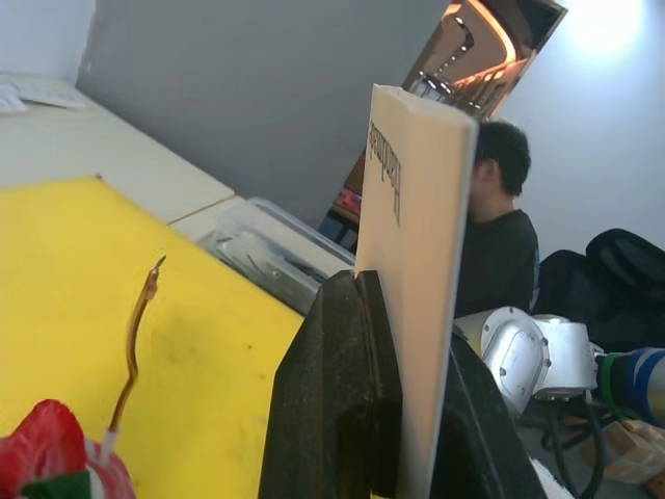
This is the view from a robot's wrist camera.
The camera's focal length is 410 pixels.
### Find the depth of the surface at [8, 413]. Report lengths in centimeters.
Approx. 22.9 cm

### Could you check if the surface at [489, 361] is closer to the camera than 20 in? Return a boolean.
True

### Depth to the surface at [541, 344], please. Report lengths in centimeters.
Approx. 29.0 cm

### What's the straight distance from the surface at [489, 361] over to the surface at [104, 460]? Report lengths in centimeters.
Approx. 21.5 cm

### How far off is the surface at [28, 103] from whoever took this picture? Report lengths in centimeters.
Approx. 61.4 cm

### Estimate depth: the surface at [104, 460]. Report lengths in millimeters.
Approx. 179 mm

